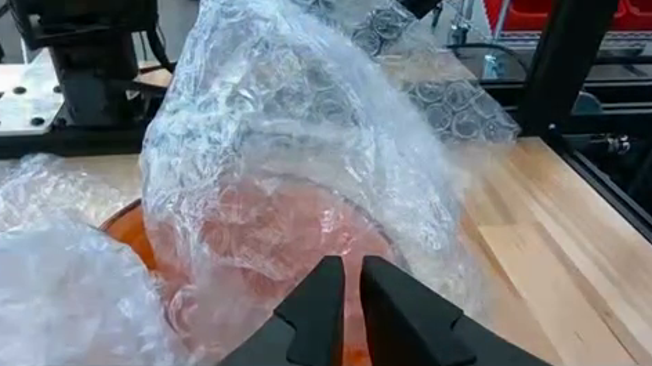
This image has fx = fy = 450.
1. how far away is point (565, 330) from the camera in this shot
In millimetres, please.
Around 230 millimetres.
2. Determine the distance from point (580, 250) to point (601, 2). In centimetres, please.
Around 18.0 centimetres.
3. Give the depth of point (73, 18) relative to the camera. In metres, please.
Around 0.278 metres.
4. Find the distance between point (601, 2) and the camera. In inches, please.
Around 12.8 inches.
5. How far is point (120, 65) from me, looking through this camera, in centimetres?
Around 31.3 centimetres.
